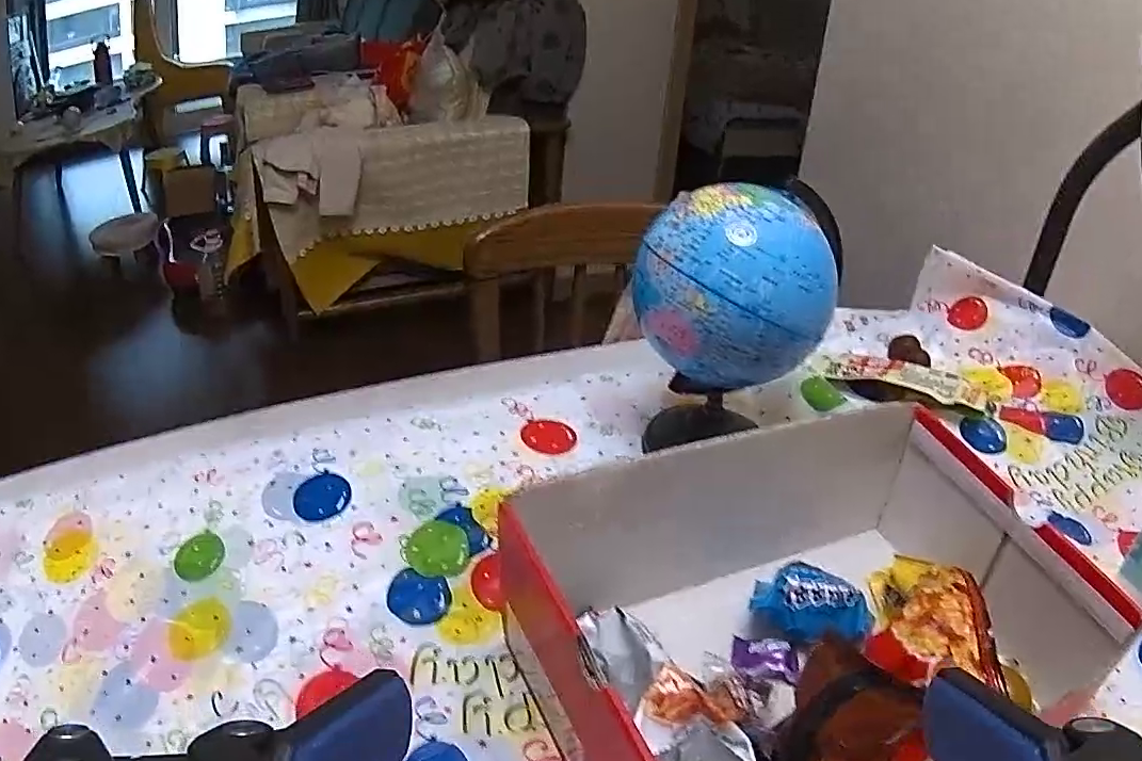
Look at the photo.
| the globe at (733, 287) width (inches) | 5.2 |
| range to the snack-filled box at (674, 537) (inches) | 18.4 |
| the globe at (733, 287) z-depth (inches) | 18.6 |
